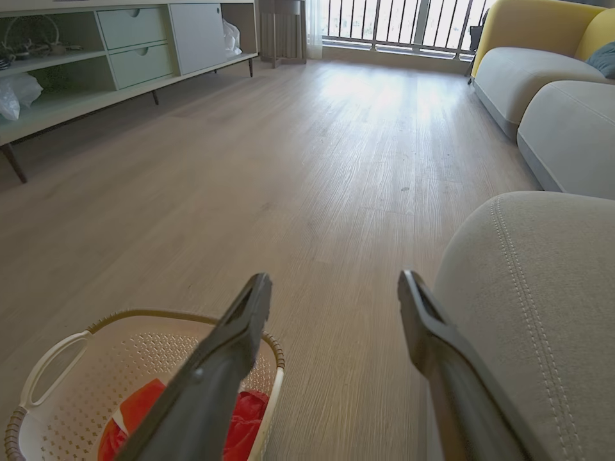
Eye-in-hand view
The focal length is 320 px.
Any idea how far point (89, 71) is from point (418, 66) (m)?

2.80 m.

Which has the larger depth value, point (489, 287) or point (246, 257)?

Point (246, 257).

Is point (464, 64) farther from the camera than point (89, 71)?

Yes.

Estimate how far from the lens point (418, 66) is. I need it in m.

3.06 m.

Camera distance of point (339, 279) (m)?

0.77 m.

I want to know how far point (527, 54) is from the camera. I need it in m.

1.66 m.

